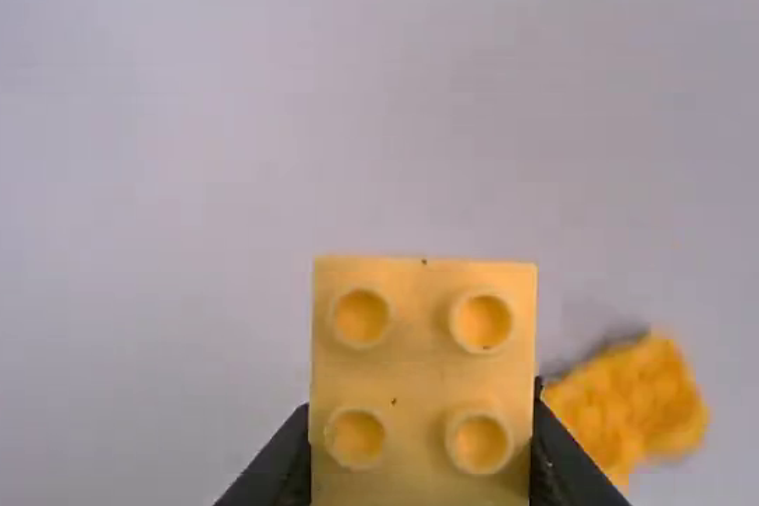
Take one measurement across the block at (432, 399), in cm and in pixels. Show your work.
Real size ~ 3.2 cm
Edge pixels: (311, 395), (531, 403)
Size in the image = sqrt((531 - 311)**2 + (403 - 395)**2) = 220 px
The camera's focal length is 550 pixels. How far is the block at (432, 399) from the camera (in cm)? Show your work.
Distance = focal length * real size / size in the image = 550 * 3.2 / 220 = 8.0 cm
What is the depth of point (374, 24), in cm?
32.5
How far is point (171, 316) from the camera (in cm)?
26.2
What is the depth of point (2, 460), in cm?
23.4
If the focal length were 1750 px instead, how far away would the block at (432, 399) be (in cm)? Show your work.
Distance = focal length * real size / size in the image = 1750 * 3.2 / 220 = 25.5 cm
